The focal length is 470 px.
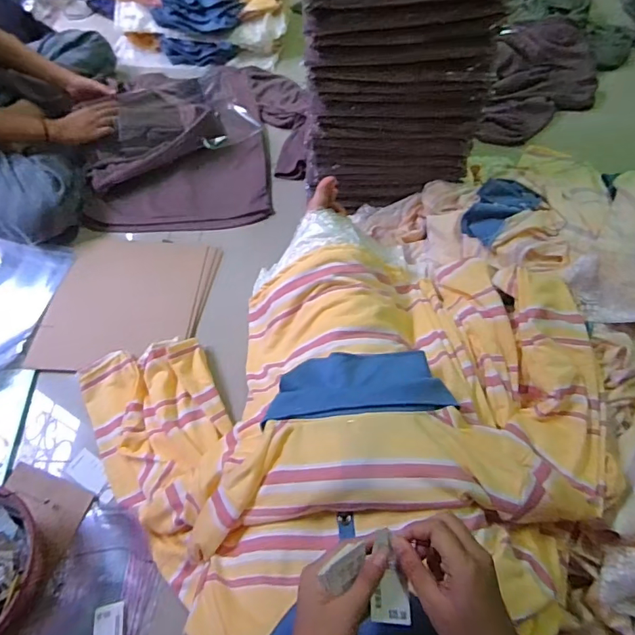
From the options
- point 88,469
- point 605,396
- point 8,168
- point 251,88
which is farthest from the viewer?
point 251,88

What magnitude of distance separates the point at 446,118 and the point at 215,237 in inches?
18.70

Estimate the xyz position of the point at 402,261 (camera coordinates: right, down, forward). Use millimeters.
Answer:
(147, -97, 803)

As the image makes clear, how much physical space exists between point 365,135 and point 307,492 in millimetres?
573

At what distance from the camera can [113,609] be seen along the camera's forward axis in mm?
597

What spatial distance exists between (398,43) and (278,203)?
0.38m

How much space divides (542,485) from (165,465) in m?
0.48

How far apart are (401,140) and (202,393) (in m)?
0.53

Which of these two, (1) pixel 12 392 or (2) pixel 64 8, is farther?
(2) pixel 64 8

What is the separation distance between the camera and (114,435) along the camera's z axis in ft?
2.28

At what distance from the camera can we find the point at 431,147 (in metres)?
0.80

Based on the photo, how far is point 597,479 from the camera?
0.56 m

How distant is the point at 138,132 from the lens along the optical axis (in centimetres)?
98.7

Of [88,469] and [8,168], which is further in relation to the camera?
[8,168]

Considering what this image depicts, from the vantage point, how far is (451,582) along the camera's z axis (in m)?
0.36

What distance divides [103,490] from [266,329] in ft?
1.08

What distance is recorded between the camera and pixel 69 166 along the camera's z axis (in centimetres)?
97.3

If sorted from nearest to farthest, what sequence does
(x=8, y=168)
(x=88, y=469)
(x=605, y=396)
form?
(x=605, y=396)
(x=88, y=469)
(x=8, y=168)

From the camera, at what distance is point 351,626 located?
0.36 meters

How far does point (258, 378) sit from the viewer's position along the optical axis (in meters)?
0.71

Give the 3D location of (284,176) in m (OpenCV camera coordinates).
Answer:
(-0.071, -0.303, 0.999)

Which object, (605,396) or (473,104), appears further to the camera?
(473,104)

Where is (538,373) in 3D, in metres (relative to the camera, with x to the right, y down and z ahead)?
(0.293, 0.074, 0.621)
